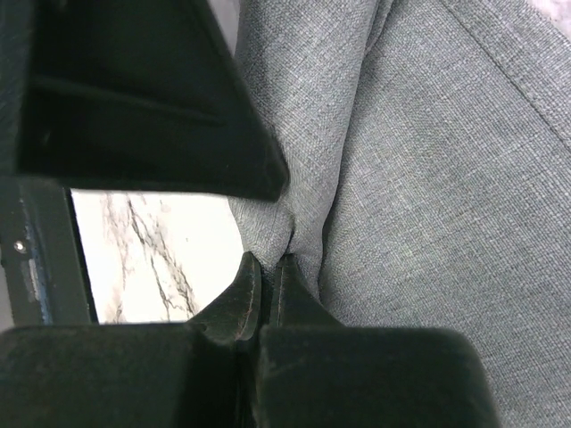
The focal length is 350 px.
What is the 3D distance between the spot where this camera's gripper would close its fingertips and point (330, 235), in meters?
0.03

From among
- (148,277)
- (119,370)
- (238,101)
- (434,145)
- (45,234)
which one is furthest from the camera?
(45,234)

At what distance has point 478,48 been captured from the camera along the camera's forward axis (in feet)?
0.40

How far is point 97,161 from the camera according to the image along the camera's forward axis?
9.1 cm

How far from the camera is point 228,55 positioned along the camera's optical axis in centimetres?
9.2

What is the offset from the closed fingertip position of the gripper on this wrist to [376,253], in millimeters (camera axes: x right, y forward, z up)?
(43, -5, 4)

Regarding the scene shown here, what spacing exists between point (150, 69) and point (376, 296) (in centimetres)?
11.6

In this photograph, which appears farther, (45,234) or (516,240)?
(45,234)

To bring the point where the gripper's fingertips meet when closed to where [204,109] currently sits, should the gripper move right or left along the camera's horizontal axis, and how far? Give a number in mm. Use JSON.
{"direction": "left", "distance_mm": 17}

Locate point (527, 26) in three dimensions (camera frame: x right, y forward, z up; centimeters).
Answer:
(7.8, 11.3, 6.2)

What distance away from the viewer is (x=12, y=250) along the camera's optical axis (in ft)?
1.03

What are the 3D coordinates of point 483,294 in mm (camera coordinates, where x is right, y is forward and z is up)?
(70, 125, -28)

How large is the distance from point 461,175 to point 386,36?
62 millimetres

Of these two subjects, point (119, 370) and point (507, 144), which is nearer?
point (119, 370)

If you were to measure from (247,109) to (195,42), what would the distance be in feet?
0.08

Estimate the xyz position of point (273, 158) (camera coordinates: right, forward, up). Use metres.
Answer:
(-0.005, 0.118, 0.019)

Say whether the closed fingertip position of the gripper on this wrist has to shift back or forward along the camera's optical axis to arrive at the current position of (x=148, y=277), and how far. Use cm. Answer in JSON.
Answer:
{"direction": "forward", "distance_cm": 7.3}

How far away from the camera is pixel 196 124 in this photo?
100mm

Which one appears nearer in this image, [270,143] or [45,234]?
[270,143]

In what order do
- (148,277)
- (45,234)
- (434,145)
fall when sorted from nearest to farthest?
(434,145)
(148,277)
(45,234)

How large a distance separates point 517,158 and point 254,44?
0.10m

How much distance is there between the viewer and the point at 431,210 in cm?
13.2

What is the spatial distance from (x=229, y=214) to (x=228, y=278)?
0.03 meters

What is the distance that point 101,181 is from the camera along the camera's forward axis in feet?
0.30

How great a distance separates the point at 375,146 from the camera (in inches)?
5.55

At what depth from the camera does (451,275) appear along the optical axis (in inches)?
5.11

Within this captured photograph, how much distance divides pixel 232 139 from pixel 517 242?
0.332 ft
